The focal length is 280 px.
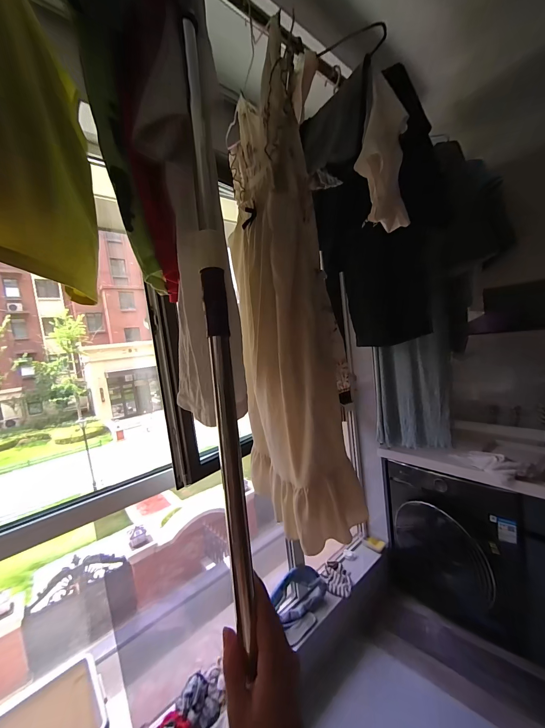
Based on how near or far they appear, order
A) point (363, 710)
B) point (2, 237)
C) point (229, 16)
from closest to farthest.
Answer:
1. point (2, 237)
2. point (229, 16)
3. point (363, 710)

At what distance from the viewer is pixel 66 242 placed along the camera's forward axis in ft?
1.246

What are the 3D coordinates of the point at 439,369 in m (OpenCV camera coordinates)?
(0.584, 0.019, 0.981)

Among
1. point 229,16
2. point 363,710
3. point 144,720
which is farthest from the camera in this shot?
point 363,710

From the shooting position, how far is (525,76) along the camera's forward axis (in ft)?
3.153

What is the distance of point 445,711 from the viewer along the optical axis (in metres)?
1.094

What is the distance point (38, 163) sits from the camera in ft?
1.174

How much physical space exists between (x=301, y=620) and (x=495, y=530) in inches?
39.43

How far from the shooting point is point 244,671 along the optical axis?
260mm

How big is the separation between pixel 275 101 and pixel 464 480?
1623 mm

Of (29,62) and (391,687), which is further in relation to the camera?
(391,687)

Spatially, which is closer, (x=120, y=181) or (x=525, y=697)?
(x=120, y=181)

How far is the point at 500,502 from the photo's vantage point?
126.3cm

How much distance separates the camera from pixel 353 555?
169.7 cm

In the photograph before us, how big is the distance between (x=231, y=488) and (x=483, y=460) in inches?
59.42

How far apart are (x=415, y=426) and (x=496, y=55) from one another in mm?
1357

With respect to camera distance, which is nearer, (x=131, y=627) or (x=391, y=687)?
(x=391, y=687)

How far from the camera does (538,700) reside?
107.1 cm

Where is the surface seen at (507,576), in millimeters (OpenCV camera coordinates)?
(1020, 922, 1222)

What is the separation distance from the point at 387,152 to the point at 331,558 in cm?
191.6

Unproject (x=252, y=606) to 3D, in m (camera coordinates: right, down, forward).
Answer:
(-0.019, 0.235, 0.273)

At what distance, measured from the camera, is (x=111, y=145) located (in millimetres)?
329

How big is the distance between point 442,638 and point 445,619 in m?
0.082
